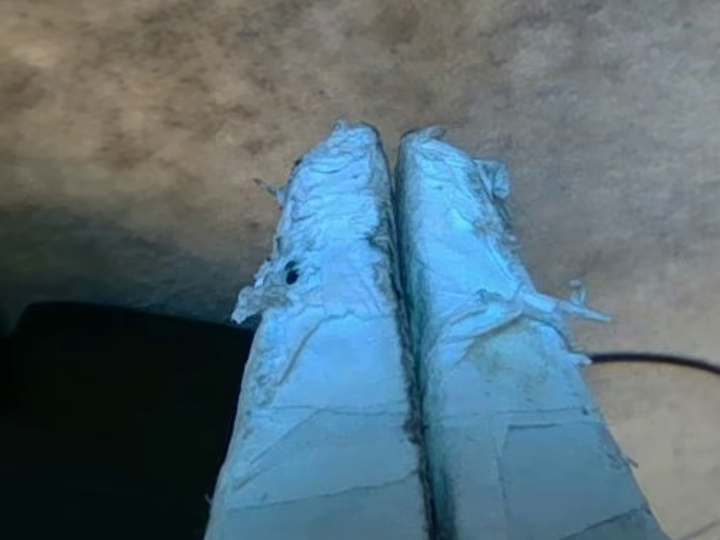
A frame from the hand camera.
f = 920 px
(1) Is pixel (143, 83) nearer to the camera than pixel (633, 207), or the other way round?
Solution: Pixel (143, 83).
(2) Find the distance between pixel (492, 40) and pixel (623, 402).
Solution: 0.356 m.
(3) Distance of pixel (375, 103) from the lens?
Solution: 0.497 m.
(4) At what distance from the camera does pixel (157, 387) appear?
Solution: 0.538 m.
